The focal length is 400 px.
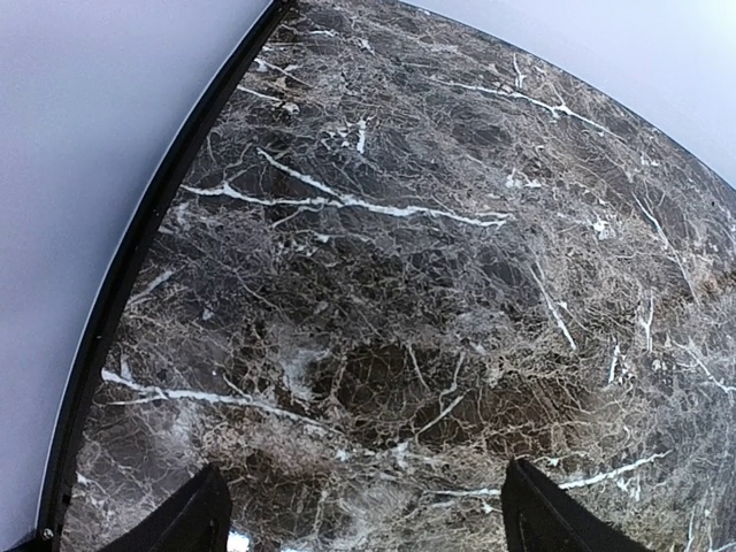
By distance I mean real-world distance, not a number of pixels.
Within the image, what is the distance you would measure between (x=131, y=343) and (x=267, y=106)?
9.30 inches

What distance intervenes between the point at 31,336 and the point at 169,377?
0.339 feet

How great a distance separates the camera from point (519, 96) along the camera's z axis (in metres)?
0.401

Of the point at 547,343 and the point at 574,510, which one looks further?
the point at 547,343

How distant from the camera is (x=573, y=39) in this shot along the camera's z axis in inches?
16.51

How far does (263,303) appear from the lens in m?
0.281

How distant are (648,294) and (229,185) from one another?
433 millimetres

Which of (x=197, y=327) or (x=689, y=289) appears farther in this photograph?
(x=689, y=289)

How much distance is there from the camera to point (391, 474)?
25.8 centimetres

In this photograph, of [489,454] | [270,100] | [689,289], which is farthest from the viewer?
[689,289]

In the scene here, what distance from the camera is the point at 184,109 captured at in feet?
1.064

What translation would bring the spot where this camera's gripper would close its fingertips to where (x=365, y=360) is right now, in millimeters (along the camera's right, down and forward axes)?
(2, 6, 188)

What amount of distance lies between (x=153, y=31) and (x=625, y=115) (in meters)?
0.576

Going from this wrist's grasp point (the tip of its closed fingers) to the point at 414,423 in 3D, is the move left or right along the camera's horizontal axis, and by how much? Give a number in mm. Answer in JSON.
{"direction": "right", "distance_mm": 38}

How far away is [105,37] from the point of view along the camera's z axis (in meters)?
0.179

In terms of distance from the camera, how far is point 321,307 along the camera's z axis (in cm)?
28.7

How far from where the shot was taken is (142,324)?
0.852 feet

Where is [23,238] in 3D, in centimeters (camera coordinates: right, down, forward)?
(-19.2, -2.2, 16.9)

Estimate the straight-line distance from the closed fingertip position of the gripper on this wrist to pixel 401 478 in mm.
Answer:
191

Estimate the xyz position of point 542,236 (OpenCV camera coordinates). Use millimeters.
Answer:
(173, -39, 343)

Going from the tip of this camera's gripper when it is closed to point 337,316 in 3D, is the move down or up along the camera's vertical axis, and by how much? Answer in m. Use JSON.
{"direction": "up", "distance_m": 0.025}

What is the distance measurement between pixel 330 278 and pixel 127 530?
0.249 meters

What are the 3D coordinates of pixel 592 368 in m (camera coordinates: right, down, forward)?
(0.214, 0.083, 0.311)

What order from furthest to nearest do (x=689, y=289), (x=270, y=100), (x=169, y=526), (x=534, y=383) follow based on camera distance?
1. (x=689, y=289)
2. (x=270, y=100)
3. (x=534, y=383)
4. (x=169, y=526)

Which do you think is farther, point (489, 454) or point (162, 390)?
point (489, 454)

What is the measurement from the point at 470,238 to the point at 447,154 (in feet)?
0.282

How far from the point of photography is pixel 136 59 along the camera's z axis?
22.1 cm
